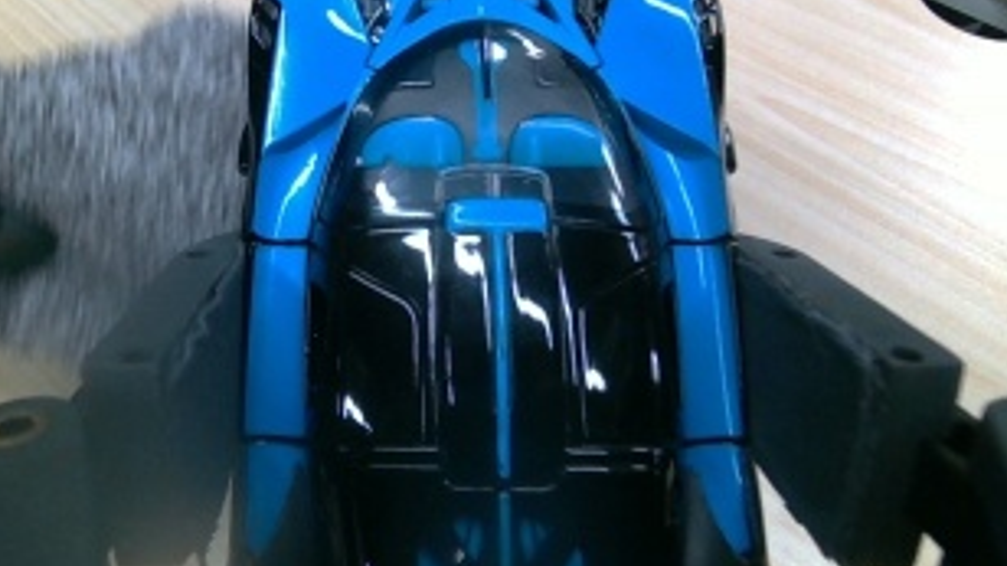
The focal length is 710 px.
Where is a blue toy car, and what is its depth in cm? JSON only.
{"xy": [498, 482], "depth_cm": 7.2}
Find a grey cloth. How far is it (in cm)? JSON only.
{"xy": [93, 132], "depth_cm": 13.9}
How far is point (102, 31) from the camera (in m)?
0.267
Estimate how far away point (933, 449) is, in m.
0.062
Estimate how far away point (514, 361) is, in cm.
7.4
